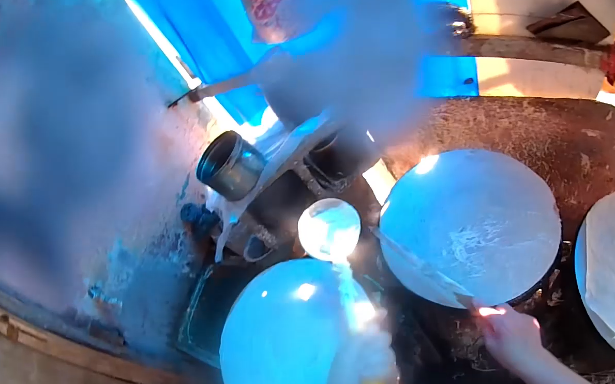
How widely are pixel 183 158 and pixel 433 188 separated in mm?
840

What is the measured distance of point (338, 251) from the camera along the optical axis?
1.582 ft

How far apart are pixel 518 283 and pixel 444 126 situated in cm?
51.1

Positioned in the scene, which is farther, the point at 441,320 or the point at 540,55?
the point at 441,320

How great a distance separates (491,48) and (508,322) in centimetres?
53.9

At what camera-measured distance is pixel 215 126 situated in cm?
119.2

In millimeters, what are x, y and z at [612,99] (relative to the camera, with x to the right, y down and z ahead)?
(674, -271, 467)

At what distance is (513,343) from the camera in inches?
12.70

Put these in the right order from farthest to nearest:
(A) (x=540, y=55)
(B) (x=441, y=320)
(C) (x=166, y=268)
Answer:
(C) (x=166, y=268) > (B) (x=441, y=320) > (A) (x=540, y=55)

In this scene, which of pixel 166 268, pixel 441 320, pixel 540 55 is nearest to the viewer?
pixel 540 55

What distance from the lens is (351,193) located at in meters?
0.879

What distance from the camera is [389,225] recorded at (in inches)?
24.57

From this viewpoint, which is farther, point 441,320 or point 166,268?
point 166,268

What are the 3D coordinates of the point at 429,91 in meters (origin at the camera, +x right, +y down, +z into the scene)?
(0.291, -0.266, 0.737)

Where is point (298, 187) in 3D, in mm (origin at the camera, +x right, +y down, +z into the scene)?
(-22, -12, 785)

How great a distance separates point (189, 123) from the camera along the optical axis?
1086mm

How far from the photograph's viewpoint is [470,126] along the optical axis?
0.777 meters

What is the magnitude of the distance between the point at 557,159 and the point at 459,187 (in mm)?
408

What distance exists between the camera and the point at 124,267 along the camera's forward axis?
2.845 feet

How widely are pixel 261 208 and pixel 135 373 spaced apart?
83.4 centimetres

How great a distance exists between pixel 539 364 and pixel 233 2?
981 mm

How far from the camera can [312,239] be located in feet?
1.653

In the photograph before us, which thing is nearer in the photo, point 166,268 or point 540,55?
point 540,55
